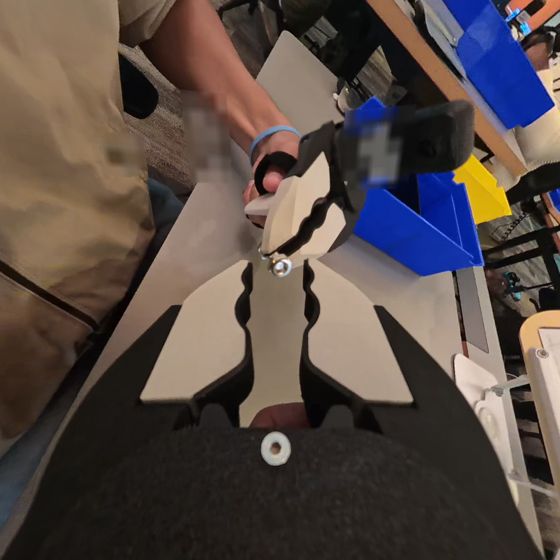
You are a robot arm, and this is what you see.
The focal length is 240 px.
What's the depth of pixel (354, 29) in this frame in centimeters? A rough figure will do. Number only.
70

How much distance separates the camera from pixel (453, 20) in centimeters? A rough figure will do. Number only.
102

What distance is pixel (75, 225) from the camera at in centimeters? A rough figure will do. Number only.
23

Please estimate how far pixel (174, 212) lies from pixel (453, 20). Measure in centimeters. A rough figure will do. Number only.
146

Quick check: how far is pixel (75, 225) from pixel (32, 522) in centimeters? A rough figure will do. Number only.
26

